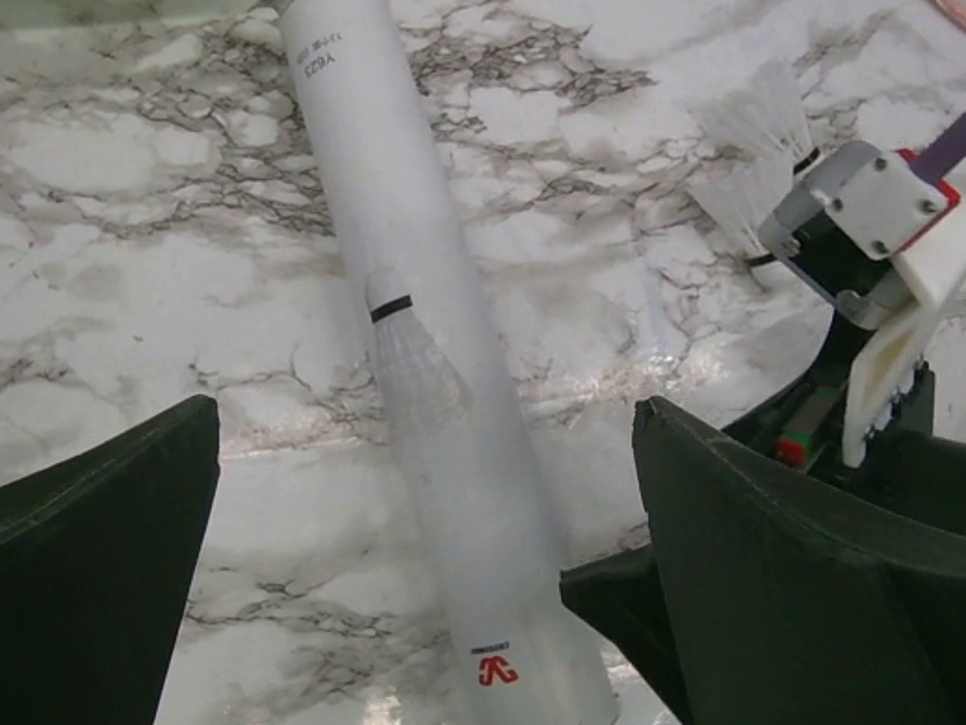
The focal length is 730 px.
Question: Were this image turned on its side clockwise, would the long white cylindrical tube be shown above or below the white shuttlecock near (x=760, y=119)? Answer in JSON.
Answer: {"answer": "above"}

Question: Suppose I flip the picture like a mirror. Where does the white shuttlecock land relative to the long white cylindrical tube: left or right? Answer in JSON.
Answer: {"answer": "left"}

